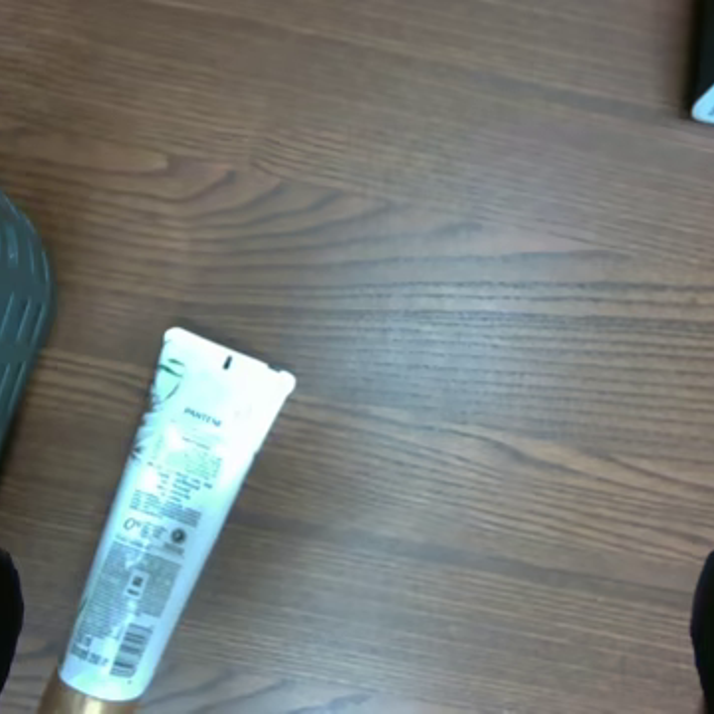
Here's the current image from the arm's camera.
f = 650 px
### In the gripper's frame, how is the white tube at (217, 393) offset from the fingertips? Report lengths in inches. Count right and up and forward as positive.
(-2.8, -4.0, 9.5)

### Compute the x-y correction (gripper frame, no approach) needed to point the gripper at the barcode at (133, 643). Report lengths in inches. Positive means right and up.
(-4.2, -7.9)

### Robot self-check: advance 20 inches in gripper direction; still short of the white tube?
no

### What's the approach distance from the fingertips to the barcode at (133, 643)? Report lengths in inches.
6.2

